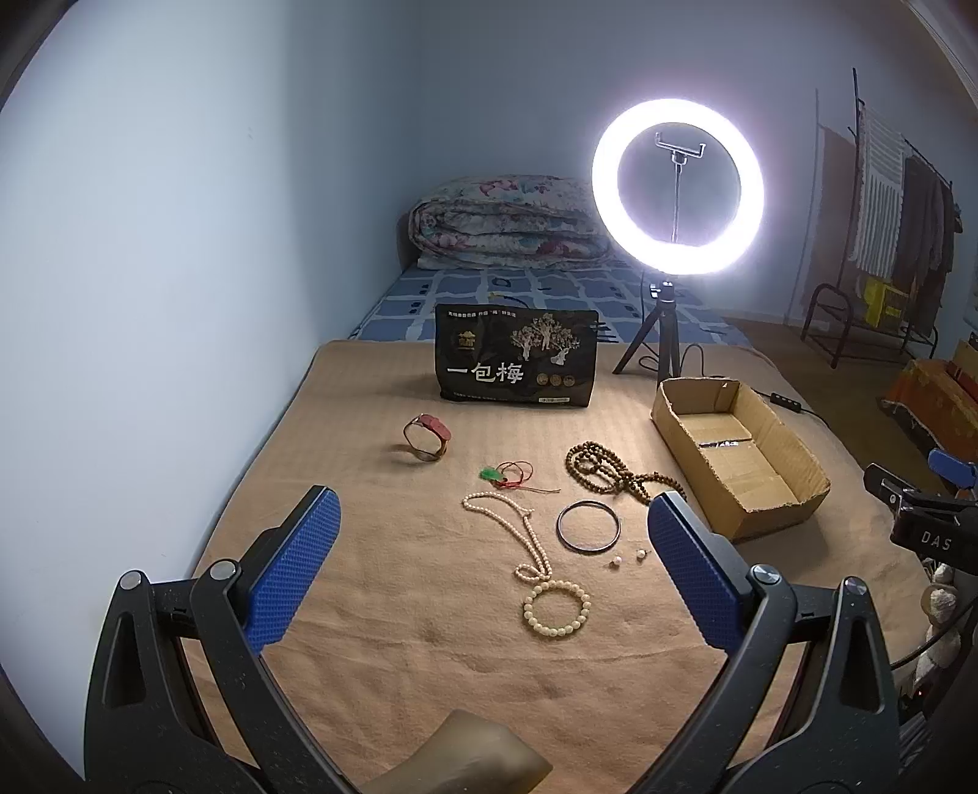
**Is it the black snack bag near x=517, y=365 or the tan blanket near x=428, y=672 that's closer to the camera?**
the tan blanket

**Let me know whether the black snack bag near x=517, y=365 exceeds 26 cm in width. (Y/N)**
N

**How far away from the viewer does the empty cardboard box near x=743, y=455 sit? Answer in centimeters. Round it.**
roughly 45 cm

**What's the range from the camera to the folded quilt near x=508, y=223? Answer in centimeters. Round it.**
roughly 117 cm

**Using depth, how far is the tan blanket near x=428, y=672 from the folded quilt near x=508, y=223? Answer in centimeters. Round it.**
roughly 122 cm

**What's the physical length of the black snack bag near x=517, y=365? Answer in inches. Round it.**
roughly 9 in

